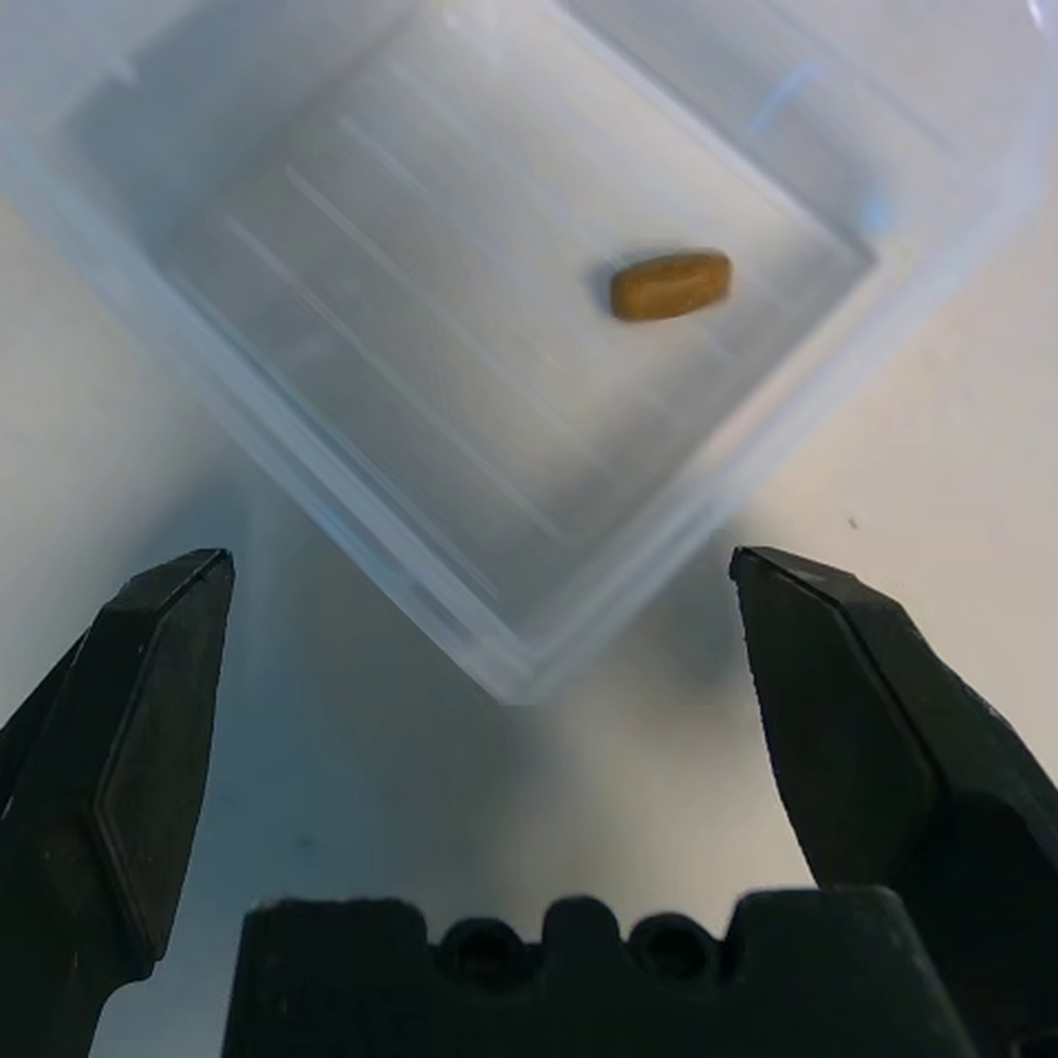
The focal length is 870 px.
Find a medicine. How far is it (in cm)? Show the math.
Pixel: (675, 285)
Endpoints: (601, 298), (733, 274)
Size in the image = sqrt((733 - 601)**2 + (298 - 274)**2) = 134 px
Physical size ~ 2.2 cm
Distance = focal length * physical size / size in the image = 870 * 2.2 / 134 = 14.3 cm
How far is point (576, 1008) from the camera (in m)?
0.056
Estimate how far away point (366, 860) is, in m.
0.131
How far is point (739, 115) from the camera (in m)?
0.149
